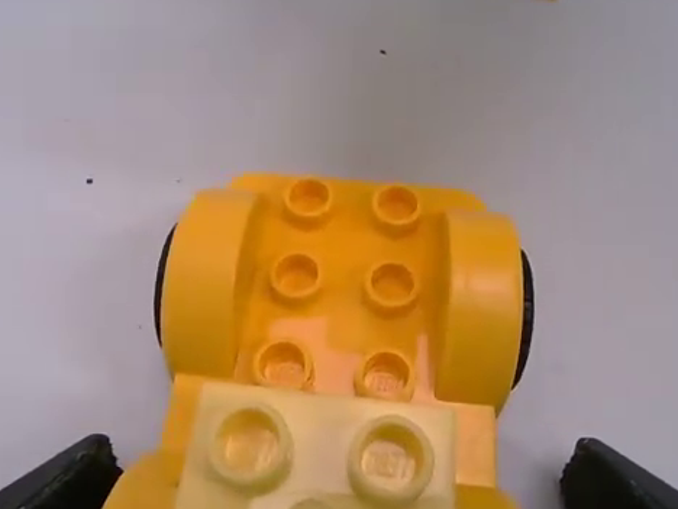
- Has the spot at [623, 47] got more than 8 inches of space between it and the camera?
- No.
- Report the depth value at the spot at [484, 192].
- About 5.3 inches.
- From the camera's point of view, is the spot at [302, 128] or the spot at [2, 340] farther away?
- The spot at [302, 128].
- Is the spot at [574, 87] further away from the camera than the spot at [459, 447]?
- Yes.
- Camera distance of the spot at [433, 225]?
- About 4.0 inches.
